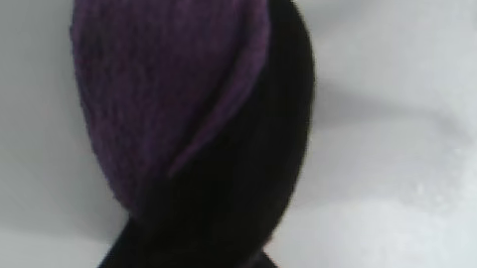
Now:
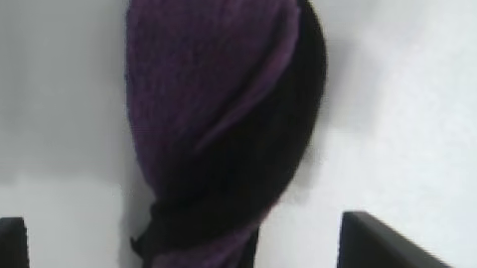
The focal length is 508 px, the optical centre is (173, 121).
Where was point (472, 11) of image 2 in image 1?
out of view
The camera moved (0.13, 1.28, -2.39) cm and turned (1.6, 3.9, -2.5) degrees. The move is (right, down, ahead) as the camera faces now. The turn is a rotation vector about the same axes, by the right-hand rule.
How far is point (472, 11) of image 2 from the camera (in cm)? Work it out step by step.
Match in image 1: out of view, so can't triangulate
Estimated depth ≈ 14.0 cm
